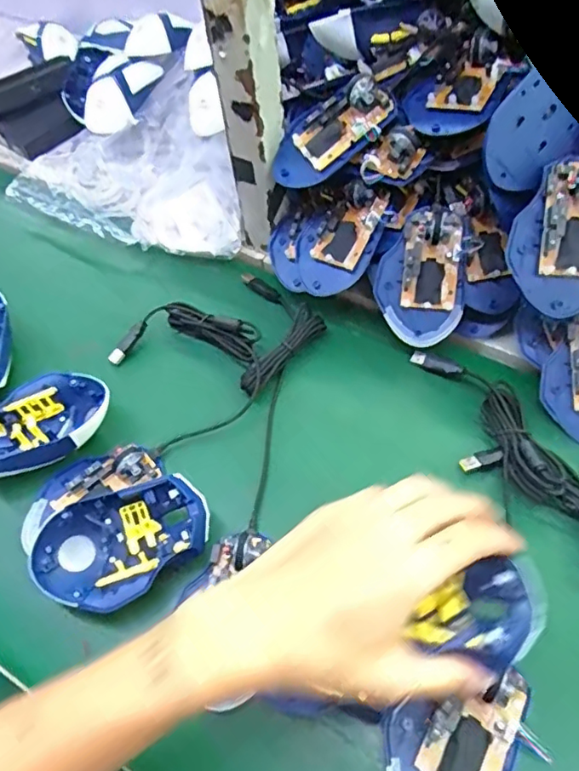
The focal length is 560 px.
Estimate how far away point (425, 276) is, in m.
0.468
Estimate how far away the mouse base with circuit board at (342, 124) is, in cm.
46.6
